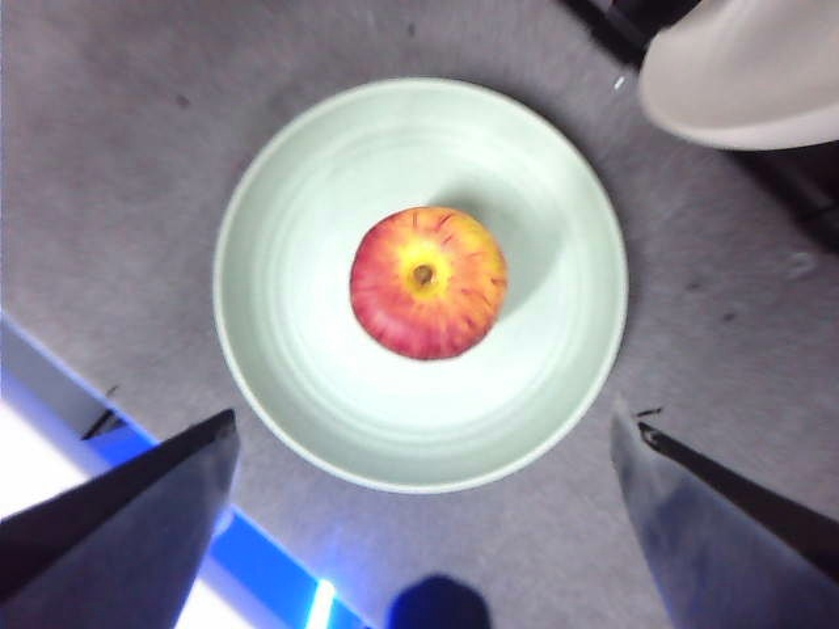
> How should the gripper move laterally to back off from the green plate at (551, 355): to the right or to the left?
Left
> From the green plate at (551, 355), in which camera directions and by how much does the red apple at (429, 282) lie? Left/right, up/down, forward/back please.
Left: 6.3 centimetres / up: 3.5 centimetres / back: 6.4 centimetres
